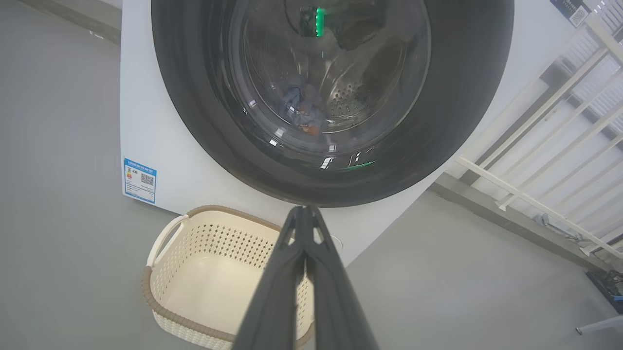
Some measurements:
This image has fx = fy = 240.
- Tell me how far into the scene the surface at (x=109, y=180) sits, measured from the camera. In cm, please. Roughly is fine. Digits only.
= 57
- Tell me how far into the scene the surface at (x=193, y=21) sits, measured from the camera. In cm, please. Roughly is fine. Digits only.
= 31
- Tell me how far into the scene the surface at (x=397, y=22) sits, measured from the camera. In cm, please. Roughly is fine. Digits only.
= 32
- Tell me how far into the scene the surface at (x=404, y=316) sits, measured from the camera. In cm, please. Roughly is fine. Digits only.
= 68
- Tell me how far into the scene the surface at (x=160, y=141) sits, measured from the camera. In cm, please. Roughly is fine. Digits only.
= 44
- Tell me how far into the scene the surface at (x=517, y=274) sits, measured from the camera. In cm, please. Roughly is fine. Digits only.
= 117
